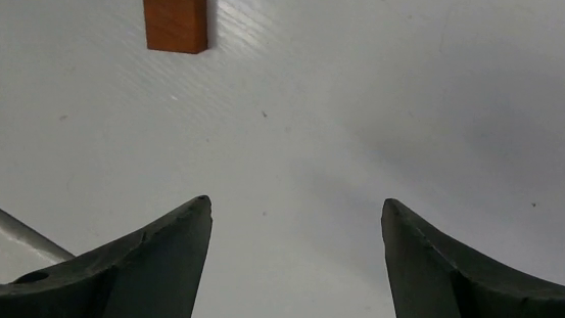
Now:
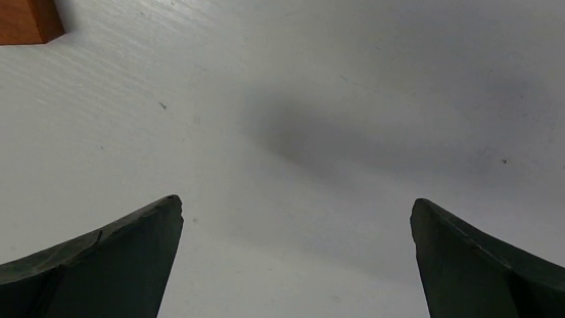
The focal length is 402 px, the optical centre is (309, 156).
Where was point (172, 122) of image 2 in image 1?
[267, 128]
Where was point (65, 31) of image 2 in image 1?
[208, 47]
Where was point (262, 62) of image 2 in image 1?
[348, 92]
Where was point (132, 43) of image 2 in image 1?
[254, 63]
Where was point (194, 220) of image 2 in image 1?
[264, 214]
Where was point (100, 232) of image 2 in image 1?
on the gripper
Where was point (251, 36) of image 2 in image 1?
[345, 71]
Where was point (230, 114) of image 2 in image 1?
[314, 128]
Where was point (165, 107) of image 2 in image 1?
[265, 116]
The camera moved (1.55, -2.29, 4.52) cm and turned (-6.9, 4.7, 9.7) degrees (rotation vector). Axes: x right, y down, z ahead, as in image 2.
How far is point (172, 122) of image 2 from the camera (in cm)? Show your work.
Match in image 1: (267, 128)
Lens distortion: small
With the camera's turn undone = (267, 128) rotated by (6.9, -4.7, -9.7) degrees = (224, 89)
Disparity in x = 224 - 172 = 52 px
Pixels from centre = 224 - 309 = -85 px
Depth = (focal length * move right - pixels from centre * move ahead) / disparity = (402 * 1.55 - (-85) * 4.52) / 52 = (623.1 - (-384.2)) / 52 = 1007.3 / 52 = 19.4 cm
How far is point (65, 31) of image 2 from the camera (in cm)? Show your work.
Match in image 1: (208, 47)
Lens distortion: small
With the camera's turn undone = (208, 47) rotated by (6.9, -4.7, -9.7) degrees = (145, 13)
Disparity in x = 145 - 65 = 80 px
Pixels from centre = 145 - 309 = -164 px
Depth = (focal length * move right - pixels from centre * move ahead) / disparity = (402 * 1.55 - (-164) * 4.52) / 80 = (623.1 - (-741.28)) / 80 = 1364.38 / 80 = 17.1 cm
